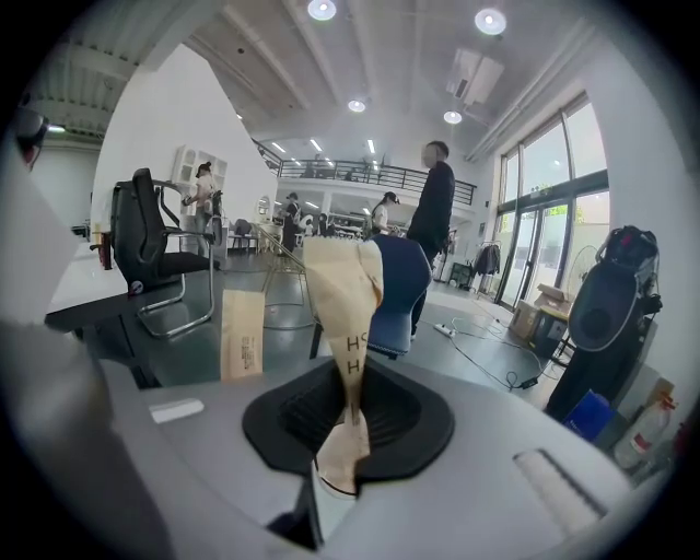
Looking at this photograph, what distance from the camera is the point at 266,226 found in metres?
3.896

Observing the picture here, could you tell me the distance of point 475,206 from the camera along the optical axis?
4.573 metres

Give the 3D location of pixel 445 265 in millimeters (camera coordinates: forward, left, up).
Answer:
(5377, -3234, 325)

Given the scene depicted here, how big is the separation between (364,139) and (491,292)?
649.6 cm

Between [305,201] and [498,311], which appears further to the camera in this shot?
[305,201]

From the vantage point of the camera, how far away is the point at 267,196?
389.3 centimetres

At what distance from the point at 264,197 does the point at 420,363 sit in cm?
477.4

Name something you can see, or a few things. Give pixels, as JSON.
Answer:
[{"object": "paper-wrapped toothbrush", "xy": [343, 294]}]

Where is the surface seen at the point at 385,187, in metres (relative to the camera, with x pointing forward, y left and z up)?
(5.203, -1.067, 2.986)

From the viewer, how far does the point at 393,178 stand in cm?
523.1

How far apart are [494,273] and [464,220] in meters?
2.414

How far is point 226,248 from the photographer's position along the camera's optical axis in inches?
108.56

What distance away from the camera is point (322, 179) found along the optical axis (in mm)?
5450

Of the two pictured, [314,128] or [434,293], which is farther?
[314,128]

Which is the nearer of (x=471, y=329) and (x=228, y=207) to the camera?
(x=471, y=329)

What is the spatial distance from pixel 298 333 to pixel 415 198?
218.46 inches

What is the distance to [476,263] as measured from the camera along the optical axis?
3.771m

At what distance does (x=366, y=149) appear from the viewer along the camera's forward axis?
5.141 metres
